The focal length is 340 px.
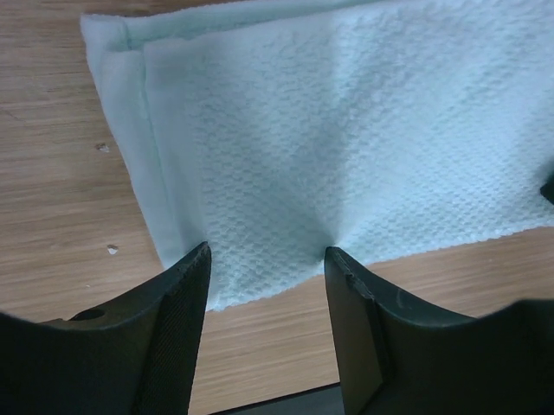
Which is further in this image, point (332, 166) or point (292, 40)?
point (332, 166)

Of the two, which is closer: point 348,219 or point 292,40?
point 292,40

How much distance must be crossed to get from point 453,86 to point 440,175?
4.2 centimetres

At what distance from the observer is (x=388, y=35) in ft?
0.384

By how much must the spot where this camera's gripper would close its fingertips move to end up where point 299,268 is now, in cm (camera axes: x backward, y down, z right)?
(-1.1, 1.0, 1.3)

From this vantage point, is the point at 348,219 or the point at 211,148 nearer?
the point at 211,148

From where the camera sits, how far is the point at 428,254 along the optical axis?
227mm

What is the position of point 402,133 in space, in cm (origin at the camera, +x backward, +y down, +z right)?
(-13.9, -3.1, 5.1)

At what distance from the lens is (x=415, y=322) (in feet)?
0.201

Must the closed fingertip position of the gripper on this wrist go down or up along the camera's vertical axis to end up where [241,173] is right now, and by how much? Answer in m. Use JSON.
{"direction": "up", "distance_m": 0.032}

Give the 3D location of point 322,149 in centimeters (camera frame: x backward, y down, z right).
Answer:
(-13.4, -2.4, 1.8)

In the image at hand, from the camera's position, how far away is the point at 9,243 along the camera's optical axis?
0.475 ft

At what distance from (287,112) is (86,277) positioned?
0.128 m

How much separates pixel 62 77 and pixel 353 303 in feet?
0.384

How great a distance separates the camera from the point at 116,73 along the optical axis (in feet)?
0.341

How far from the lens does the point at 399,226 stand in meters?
0.169

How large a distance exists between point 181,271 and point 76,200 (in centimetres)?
6.5

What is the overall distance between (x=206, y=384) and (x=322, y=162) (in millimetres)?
214

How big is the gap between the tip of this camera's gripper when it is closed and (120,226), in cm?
6.9

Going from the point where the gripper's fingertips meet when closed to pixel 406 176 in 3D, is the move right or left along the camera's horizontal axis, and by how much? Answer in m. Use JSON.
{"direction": "right", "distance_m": 0.062}

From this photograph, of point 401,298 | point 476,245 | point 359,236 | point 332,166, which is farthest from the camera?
point 476,245

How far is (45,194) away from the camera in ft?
0.443

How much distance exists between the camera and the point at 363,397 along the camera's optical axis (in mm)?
89

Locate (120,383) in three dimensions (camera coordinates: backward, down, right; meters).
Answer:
(-0.061, 0.031, -0.028)

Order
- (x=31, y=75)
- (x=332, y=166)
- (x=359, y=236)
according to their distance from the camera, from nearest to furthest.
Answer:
(x=31, y=75) → (x=332, y=166) → (x=359, y=236)

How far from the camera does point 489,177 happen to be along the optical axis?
0.166 metres
